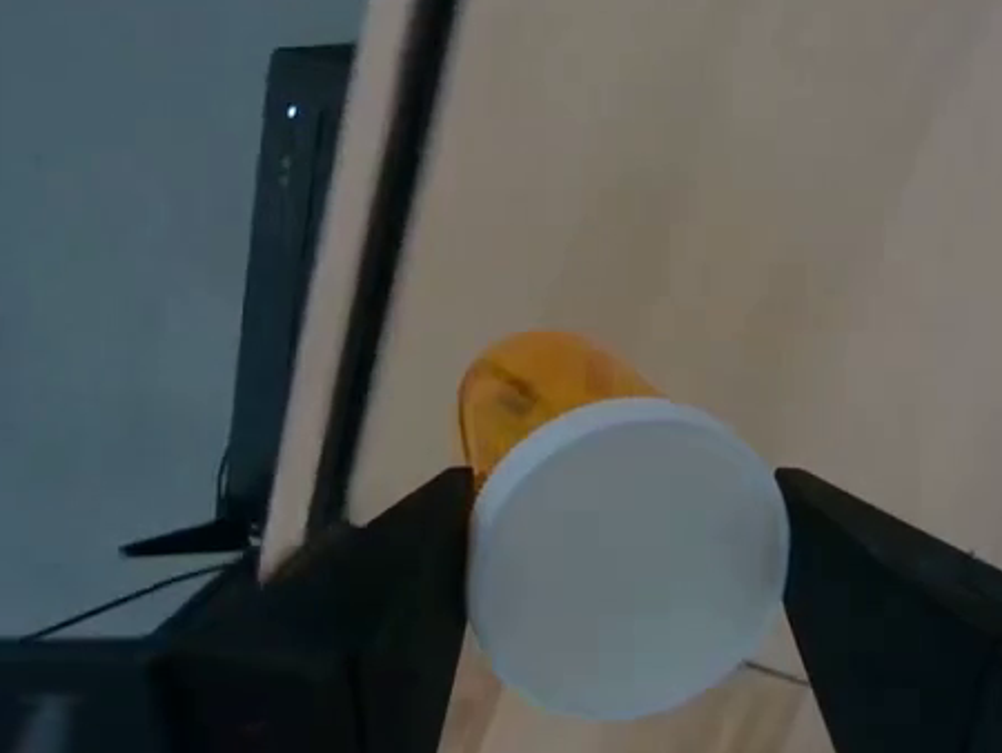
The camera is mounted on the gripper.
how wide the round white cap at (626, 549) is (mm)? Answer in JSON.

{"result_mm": 41}

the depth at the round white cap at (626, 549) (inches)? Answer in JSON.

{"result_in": 4}

